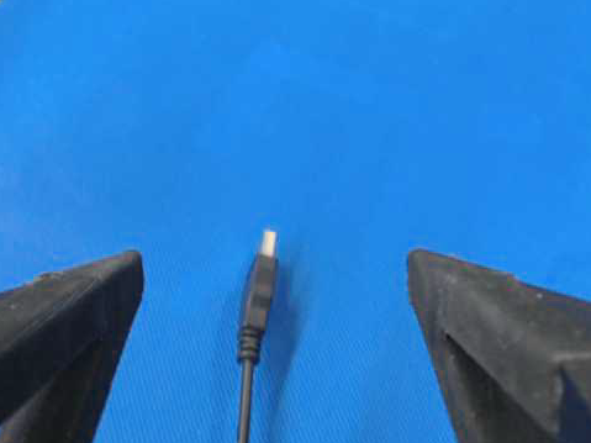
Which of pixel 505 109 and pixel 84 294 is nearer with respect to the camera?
pixel 84 294

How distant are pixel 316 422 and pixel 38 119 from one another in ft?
0.514

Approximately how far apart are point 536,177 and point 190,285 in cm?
14.2

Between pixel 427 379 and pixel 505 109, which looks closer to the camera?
pixel 427 379

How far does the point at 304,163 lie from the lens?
30.5cm

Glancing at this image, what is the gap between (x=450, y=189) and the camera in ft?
1.002

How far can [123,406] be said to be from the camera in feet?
0.786

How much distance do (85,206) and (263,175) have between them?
0.066 metres

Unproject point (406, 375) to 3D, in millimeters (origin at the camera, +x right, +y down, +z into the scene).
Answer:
(35, 49, 256)

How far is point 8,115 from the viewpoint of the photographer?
0.997 ft

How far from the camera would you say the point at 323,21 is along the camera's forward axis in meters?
0.357

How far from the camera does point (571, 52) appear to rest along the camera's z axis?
1.189 ft

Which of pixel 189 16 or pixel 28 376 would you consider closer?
pixel 28 376

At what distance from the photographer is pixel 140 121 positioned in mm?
309

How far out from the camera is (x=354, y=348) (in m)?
0.260

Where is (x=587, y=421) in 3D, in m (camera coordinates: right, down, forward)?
(0.030, 0.021, 0.084)

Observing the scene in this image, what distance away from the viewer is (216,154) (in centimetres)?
30.3

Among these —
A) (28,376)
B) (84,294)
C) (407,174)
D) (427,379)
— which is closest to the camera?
(28,376)

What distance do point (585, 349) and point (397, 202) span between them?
20.5cm

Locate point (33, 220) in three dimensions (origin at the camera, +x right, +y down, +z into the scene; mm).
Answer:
(-91, 0, 277)

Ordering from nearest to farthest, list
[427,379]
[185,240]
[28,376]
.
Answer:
[28,376], [427,379], [185,240]

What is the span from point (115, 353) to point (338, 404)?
0.123 m

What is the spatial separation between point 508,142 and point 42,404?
9.61 inches
